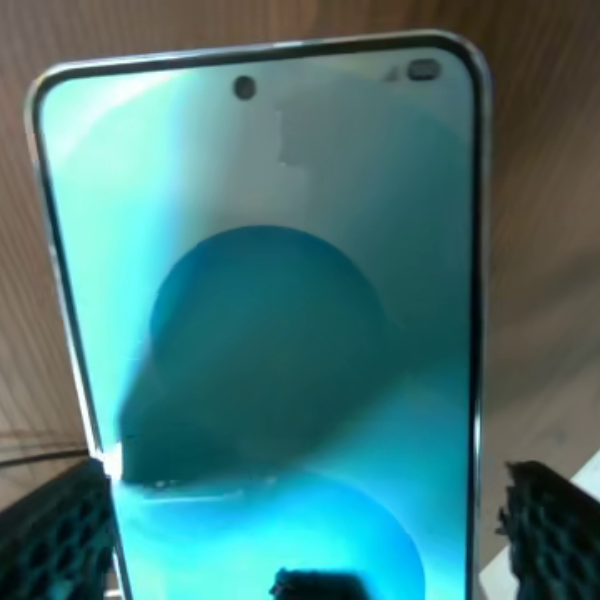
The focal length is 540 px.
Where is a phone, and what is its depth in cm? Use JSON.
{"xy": [264, 172], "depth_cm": 7.9}
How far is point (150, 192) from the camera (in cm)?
8.1
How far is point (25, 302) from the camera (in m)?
0.252
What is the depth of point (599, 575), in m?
0.068
